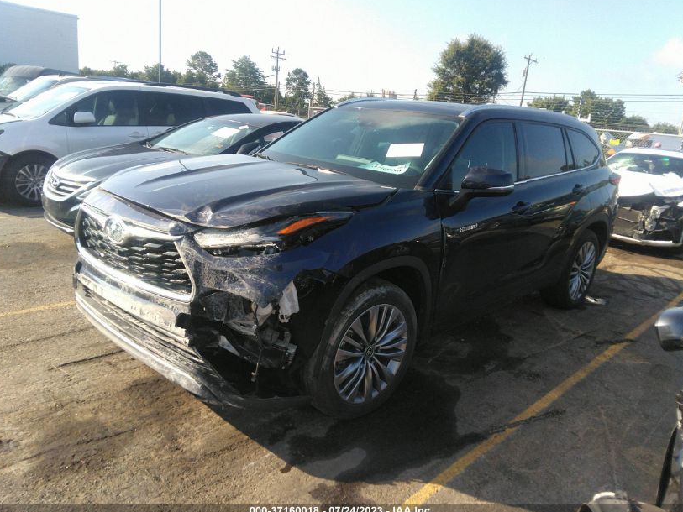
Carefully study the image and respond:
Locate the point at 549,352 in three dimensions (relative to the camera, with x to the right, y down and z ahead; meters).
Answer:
(1.80, 0.83, 4.41)

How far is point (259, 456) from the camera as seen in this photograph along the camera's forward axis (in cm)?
278

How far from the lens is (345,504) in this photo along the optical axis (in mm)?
2486

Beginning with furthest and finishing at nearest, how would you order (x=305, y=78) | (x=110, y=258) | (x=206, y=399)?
(x=305, y=78)
(x=110, y=258)
(x=206, y=399)

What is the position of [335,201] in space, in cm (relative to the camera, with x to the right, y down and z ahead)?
(-3, -30, 282)

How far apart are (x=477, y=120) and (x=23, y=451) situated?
350 centimetres

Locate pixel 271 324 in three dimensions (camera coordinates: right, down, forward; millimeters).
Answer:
(-340, 333, 2495)

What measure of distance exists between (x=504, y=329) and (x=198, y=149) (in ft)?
14.0

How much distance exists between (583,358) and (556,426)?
1.27m

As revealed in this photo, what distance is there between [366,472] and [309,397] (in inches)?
19.8

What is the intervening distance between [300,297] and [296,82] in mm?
65101

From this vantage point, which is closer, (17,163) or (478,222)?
(478,222)

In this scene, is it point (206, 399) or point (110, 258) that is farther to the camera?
point (110, 258)

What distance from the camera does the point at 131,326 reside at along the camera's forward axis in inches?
111

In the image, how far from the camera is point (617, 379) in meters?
4.00

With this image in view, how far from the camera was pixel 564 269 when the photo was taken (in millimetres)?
4979

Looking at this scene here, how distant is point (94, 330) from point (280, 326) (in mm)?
2262

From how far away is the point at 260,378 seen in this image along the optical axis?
2524 millimetres

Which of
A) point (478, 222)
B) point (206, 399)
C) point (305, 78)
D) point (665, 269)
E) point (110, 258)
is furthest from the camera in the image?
point (305, 78)

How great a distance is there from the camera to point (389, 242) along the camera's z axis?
2881mm

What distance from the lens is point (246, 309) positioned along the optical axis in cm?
248

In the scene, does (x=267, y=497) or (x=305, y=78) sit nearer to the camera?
(x=267, y=497)

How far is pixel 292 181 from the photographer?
3.15 meters
